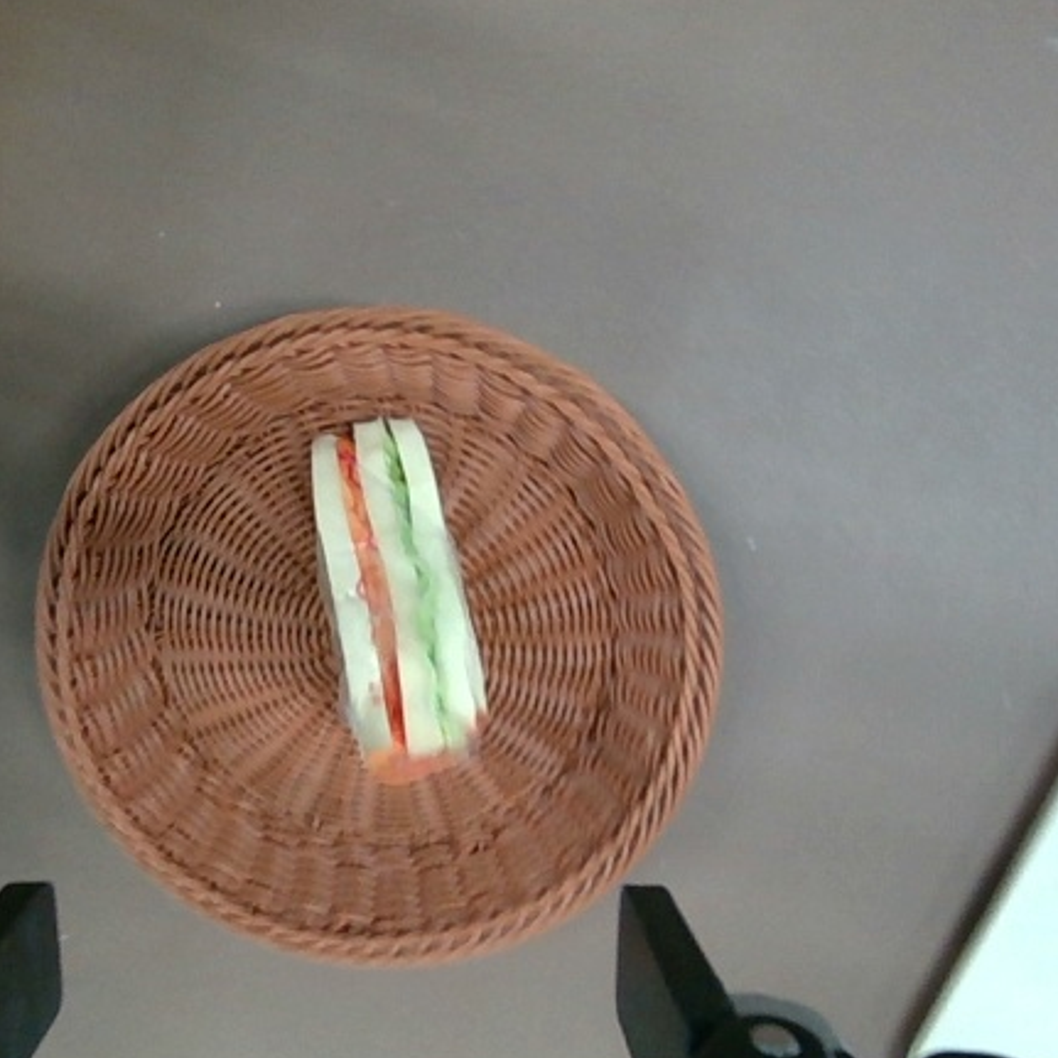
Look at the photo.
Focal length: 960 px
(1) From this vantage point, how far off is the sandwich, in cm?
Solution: 37
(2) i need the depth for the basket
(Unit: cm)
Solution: 44
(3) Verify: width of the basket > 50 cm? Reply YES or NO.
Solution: NO
